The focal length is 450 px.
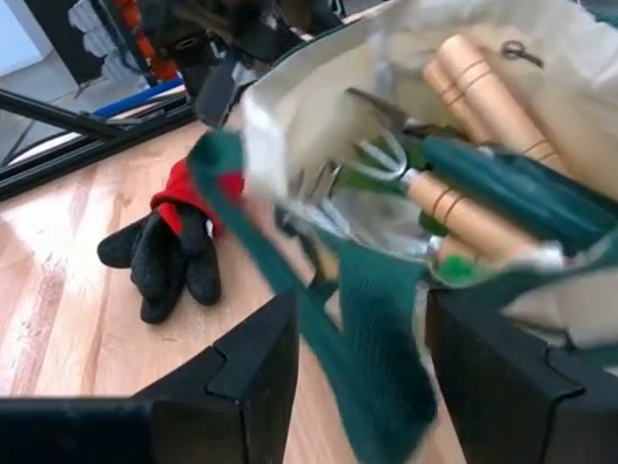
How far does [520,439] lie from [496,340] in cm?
1.6

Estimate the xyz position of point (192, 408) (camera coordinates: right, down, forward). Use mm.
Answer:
(-11, 17, 43)

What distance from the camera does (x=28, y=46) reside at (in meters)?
3.850

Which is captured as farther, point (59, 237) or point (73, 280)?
point (59, 237)

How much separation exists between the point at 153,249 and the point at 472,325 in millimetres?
287

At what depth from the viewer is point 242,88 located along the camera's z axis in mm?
312

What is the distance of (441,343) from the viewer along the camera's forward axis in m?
0.095

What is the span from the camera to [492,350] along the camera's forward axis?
0.073 m

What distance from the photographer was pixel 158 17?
20.26 inches

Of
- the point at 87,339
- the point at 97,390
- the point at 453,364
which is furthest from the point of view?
the point at 87,339

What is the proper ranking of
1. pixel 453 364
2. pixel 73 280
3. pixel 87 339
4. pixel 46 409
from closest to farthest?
pixel 46 409 → pixel 453 364 → pixel 87 339 → pixel 73 280

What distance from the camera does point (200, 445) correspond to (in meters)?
0.045

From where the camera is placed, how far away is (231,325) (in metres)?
0.305

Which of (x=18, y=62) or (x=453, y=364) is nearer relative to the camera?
(x=453, y=364)

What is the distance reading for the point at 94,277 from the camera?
0.402 metres

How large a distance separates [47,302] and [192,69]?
13.39 inches

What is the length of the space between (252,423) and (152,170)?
1.698 feet

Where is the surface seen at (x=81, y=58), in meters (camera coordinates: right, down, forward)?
(-1.646, -1.258, 3.259)

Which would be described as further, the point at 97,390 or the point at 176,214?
the point at 176,214

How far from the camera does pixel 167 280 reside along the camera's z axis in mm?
329

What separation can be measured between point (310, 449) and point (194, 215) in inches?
7.69

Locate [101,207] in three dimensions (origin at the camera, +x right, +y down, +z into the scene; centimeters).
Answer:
(-23.4, -2.8, 50.7)

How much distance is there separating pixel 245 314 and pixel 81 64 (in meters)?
3.669
